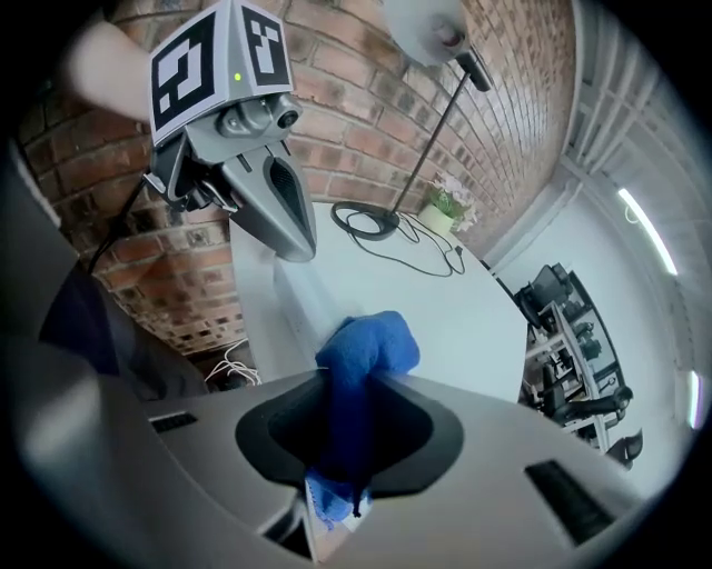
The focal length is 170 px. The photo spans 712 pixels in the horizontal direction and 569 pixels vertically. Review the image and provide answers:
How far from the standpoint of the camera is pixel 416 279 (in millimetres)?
323

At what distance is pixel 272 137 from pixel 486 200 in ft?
4.29

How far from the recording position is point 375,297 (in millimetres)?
249

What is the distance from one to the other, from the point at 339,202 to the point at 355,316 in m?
0.30

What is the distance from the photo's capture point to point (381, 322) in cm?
12.6

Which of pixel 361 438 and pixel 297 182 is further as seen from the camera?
pixel 297 182

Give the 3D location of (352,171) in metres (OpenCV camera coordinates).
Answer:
(-0.006, -0.266, 0.357)

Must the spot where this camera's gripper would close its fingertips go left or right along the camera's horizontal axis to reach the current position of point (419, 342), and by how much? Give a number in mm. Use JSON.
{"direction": "right", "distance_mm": 101}

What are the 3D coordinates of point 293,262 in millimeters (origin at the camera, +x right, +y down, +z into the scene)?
(-57, -18, 149)

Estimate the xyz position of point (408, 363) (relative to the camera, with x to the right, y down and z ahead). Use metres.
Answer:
(0.040, 0.061, 0.115)

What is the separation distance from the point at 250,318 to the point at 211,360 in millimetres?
802

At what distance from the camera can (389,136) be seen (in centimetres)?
31.6

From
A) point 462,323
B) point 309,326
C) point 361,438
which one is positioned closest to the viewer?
point 361,438

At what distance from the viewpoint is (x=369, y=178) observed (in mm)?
396

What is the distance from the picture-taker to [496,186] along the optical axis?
0.79 metres

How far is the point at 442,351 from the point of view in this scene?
0.751 ft

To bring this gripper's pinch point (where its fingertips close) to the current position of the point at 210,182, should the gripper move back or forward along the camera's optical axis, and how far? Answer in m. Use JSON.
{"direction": "back", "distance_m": 0.025}

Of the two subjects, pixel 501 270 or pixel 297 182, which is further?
pixel 501 270

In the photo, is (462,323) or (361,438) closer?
(361,438)

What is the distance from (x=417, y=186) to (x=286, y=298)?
0.56m

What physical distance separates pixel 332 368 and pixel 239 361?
84.9cm

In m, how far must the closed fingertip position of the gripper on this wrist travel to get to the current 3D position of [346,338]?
0.02

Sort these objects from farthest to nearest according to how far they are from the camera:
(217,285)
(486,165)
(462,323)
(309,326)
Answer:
(486,165), (217,285), (462,323), (309,326)

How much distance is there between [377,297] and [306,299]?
0.14m

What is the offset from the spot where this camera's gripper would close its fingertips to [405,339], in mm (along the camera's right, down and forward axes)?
(47, -9, 17)

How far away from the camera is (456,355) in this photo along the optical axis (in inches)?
9.26

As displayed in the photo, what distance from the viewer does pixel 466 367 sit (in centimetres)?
22.6
